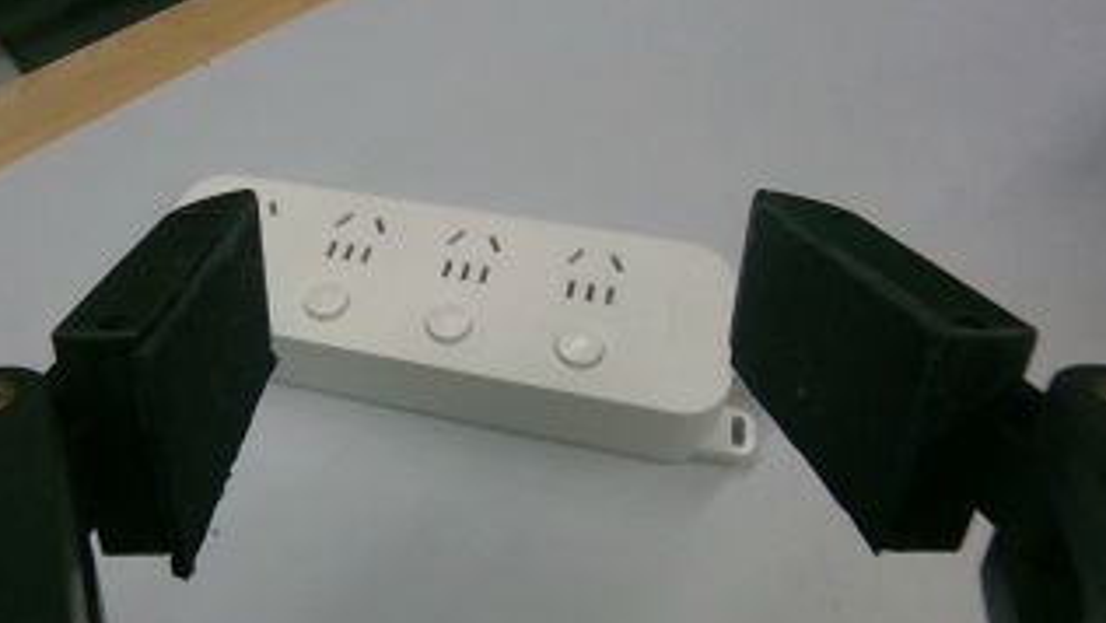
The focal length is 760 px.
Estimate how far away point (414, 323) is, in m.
0.246
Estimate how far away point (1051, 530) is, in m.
0.067
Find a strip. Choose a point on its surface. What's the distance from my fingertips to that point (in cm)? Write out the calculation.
Where the fingertips would meet: pixel (517, 320), depth ~ 11.2 cm
Strip: pixel (495, 330), depth ~ 24.2 cm
Forward = object depth - fingertip depth = 24.2 - 11.2 = 13.0 cm
Right of the fingertips ~ 0.5 cm
Down from the fingertips ~ 1.1 cm
Distance = sqrt(forward**2 + right**2 + down**2) = sqrt(13.0**2 + 0.5**2 + 1.1**2) = 13.1 cm
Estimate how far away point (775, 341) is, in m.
0.101
